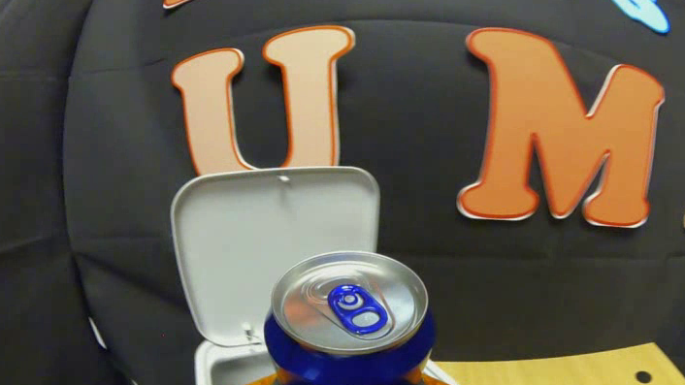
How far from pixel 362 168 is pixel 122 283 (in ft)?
2.212

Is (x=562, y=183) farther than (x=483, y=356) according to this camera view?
No

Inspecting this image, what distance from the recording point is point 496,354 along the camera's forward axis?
55.8 centimetres

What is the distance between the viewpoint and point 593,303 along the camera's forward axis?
0.446 meters

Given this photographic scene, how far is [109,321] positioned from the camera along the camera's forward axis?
2.046ft

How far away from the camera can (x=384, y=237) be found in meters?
0.497

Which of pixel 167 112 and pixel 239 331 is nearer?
pixel 239 331

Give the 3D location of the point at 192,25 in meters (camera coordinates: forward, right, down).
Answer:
(0.463, -0.280, -0.375)

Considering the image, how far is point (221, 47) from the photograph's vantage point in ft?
1.509

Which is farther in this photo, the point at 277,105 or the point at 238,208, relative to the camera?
the point at 277,105

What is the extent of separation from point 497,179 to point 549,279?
0.250 metres

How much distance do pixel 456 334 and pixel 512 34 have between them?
0.633 m

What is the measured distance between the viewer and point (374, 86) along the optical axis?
0.425 m

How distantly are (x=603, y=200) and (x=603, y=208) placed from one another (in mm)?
18

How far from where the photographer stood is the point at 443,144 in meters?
0.428

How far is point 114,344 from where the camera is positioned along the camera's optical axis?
0.637 meters

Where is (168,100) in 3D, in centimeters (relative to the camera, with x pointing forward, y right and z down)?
(51.4, -33.4, -21.6)
